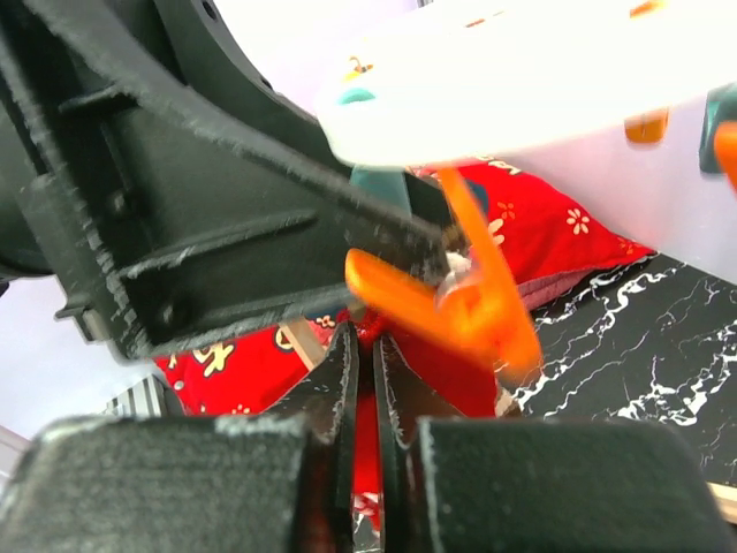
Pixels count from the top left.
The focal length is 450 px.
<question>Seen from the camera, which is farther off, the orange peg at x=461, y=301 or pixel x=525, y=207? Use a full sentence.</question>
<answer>Between the orange peg at x=461, y=301 and pixel x=525, y=207, the more distant from the lens is pixel x=525, y=207.</answer>
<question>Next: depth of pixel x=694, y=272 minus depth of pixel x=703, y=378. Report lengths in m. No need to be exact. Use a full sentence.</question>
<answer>The front-to-back separation from pixel x=703, y=378 back to pixel x=694, y=272 is 0.10m.</answer>
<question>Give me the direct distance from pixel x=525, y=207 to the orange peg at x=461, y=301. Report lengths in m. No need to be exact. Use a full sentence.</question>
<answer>The orange peg at x=461, y=301 lies at a distance from pixel x=525, y=207 of about 0.58m.</answer>
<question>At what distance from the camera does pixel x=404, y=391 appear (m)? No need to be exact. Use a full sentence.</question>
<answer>From the lens, pixel x=404, y=391 is about 0.09m away.</answer>
